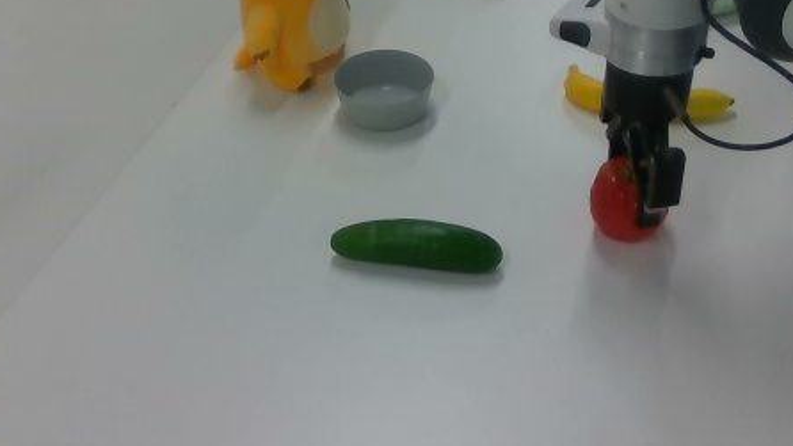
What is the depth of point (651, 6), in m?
0.88
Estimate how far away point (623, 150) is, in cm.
108.3
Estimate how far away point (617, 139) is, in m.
1.07
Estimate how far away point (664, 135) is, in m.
0.97
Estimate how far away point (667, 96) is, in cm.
94.3
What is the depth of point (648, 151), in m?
0.98
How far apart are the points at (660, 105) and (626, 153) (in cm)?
14.5
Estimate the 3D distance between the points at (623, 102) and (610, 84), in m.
0.02
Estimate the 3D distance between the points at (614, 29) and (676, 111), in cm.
10.2
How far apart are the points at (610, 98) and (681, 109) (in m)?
0.06
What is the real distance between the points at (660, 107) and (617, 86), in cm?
4.1
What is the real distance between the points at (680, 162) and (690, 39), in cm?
11.4
